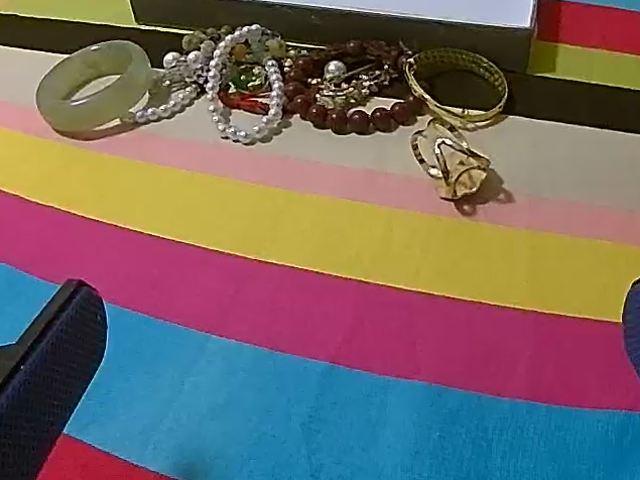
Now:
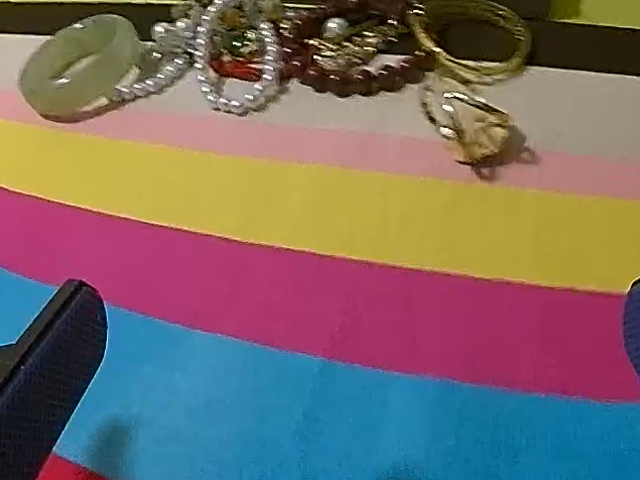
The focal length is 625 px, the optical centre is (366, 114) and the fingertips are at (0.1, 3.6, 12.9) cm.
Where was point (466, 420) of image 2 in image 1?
[460, 423]
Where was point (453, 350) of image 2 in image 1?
[446, 362]
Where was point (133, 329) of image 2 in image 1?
[149, 332]
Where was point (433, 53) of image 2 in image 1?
[423, 99]
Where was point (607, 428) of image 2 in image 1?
[589, 435]
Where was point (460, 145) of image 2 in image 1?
[446, 184]
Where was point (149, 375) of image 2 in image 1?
[156, 374]
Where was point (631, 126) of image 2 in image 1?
[601, 173]
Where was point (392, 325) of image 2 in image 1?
[390, 337]
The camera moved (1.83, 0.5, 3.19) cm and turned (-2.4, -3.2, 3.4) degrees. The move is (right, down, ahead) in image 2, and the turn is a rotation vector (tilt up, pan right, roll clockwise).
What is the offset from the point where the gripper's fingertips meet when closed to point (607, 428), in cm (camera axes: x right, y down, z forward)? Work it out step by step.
Same point in image 1: (589, 435)
Lens distortion: too large to triangulate
Depth by eye ≈ 16.2 cm
Right of the camera ≈ 7.3 cm
Down from the camera ≈ 9.5 cm
From the fingertips = (right, down, depth) - fingertips = (7.3, 9.5, 16.2) - (0.1, 3.6, 12.9) = (7.2, 5.9, 3.3) cm
Between the fingers? no
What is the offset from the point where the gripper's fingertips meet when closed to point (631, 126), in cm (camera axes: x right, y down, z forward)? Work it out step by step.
Same point in image 1: (601, 173)
Lens distortion: too large to triangulate
Depth by eye ≈ 26.2 cm
Right of the camera ≈ 11.8 cm
Down from the camera ≈ 0.5 cm
From the fingertips = (right, down, depth) - fingertips = (11.8, 0.5, 26.2) - (0.1, 3.6, 12.9) = (11.7, -3.1, 13.3) cm
Between the fingers? no
